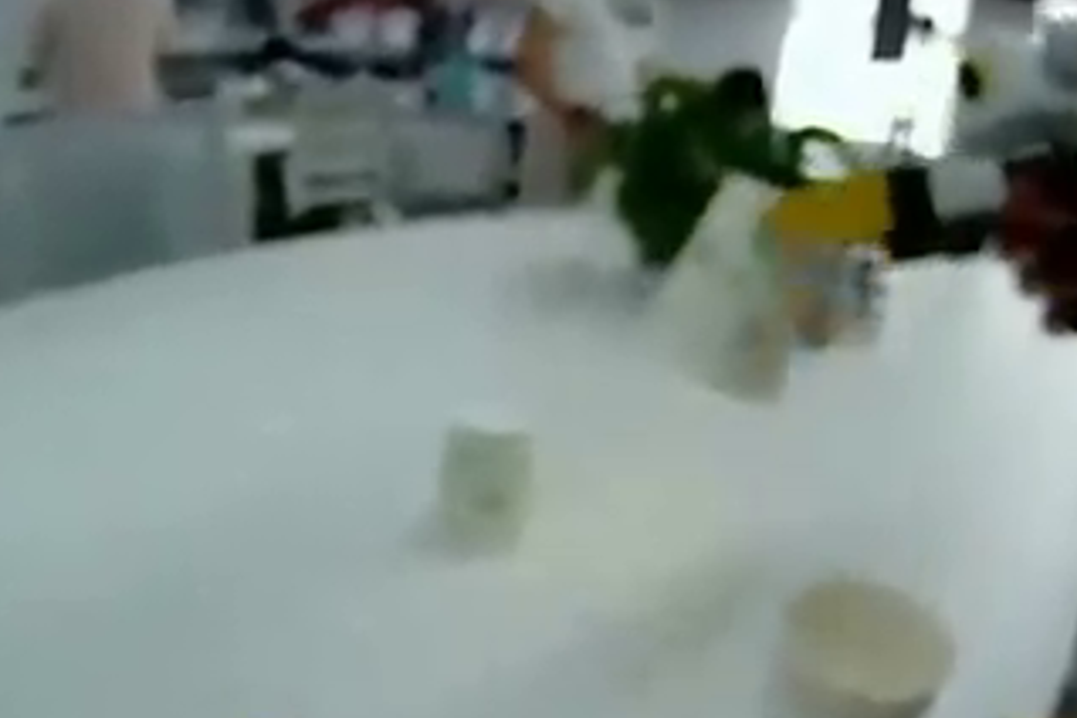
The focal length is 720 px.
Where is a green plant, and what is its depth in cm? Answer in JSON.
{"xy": [692, 140], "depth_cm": 79.0}
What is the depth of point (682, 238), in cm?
85.2
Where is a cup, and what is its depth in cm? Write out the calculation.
Pixel: (489, 465)
Opposite edges: (441, 484), (533, 484)
Apparent size = 533 - 441 = 92 px
Physical size ≈ 5.8 cm
Depth = focal length * physical size / apparent size = 720 * 5.8 / 92 = 45.4 cm
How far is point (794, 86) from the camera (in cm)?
515.1
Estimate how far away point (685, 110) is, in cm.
83.4
